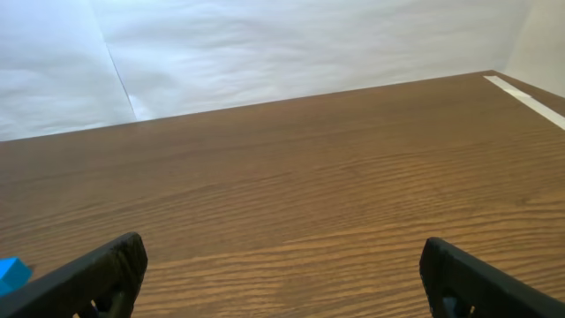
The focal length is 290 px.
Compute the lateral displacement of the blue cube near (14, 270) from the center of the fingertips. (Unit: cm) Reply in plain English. Measured left/right from the fingertips, the blue cube near (14, 270) sits 27.5cm to the left.
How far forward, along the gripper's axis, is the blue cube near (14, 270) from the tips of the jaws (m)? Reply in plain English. Along the gripper's pointing direction, the blue cube near (14, 270) lies ahead of the fingertips by 0.093m.
